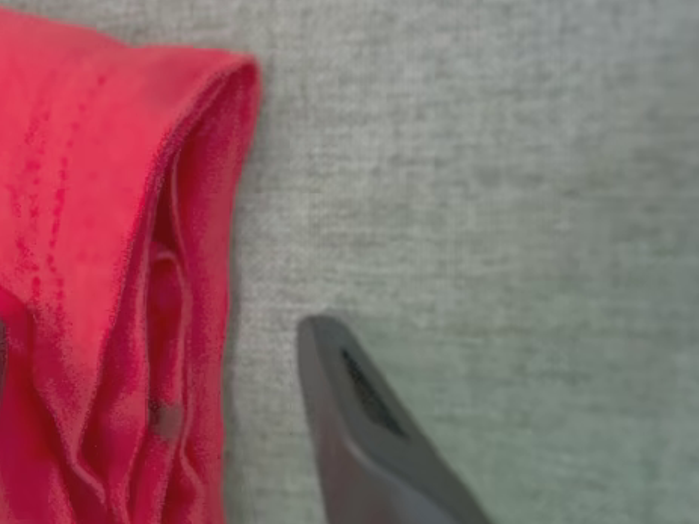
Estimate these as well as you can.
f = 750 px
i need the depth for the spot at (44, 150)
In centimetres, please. 9.9 cm
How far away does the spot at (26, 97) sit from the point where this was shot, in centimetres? 10.1 cm
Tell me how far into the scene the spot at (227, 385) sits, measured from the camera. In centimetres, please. 11.8 cm
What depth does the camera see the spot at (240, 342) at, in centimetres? 11.7 cm
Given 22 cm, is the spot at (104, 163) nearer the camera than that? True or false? true
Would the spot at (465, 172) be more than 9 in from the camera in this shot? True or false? false
